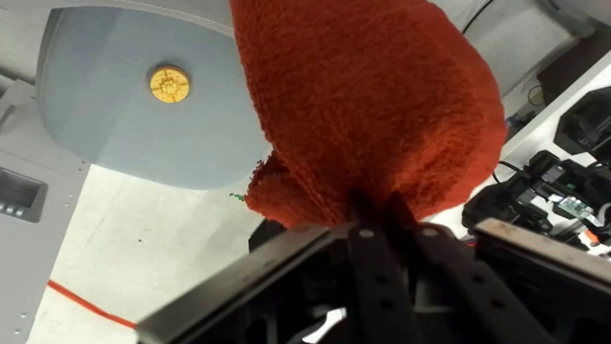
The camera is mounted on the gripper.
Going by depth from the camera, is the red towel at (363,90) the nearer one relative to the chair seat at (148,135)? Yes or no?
yes
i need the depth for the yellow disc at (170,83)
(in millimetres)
About 794 millimetres from the camera.
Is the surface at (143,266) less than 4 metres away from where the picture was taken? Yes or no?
yes
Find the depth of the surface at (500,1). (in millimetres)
Approximately 1216 millimetres.
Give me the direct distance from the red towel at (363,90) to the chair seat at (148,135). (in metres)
About 0.783 metres apart.
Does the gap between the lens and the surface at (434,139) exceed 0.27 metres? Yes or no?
no
